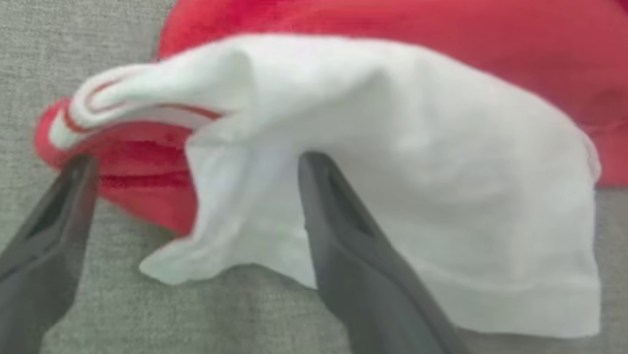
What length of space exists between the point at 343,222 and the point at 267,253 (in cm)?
4.6

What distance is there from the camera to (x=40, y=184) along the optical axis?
0.119 meters

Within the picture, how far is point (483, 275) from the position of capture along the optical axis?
0.461 ft

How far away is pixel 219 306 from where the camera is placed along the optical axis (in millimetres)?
126

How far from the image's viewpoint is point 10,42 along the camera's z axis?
13.7cm

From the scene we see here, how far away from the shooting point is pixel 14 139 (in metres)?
0.122

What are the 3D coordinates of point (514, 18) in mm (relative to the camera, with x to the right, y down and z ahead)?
(60, -49, 167)

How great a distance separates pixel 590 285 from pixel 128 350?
4.77 inches

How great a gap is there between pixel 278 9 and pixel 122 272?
0.281 feet

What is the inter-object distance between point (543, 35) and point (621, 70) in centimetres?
4.0

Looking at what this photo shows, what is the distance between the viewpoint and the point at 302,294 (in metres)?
0.137

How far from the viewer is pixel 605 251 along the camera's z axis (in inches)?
7.52

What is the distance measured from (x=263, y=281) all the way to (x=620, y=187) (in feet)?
0.491

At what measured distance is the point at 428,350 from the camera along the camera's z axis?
0.072 meters

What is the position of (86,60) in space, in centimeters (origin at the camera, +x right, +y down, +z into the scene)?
(-7.1, -3.7, 14.5)

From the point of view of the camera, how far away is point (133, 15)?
0.533 feet

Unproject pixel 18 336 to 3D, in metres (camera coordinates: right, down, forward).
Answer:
(-0.042, 0.023, 0.065)
